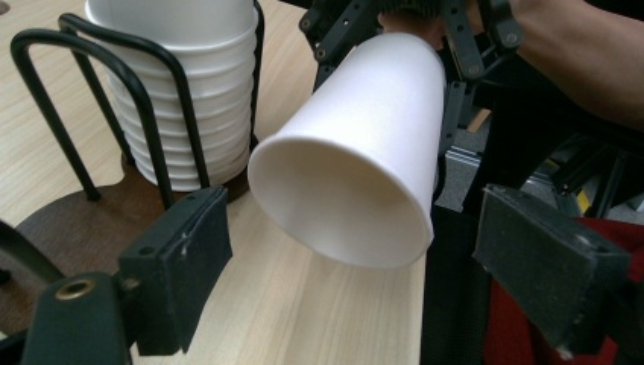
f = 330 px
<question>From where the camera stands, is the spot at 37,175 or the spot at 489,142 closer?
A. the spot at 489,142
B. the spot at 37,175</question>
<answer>B.</answer>
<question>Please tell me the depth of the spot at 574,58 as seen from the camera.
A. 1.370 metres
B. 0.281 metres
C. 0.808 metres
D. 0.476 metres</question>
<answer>B.</answer>
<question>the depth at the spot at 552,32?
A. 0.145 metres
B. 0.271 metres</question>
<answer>B.</answer>
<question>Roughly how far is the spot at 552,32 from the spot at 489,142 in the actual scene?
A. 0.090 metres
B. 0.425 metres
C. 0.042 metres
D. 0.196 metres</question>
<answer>D.</answer>
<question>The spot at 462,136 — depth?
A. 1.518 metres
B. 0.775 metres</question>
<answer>A.</answer>
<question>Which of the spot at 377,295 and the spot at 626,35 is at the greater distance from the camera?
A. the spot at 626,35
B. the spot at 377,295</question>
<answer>A.</answer>
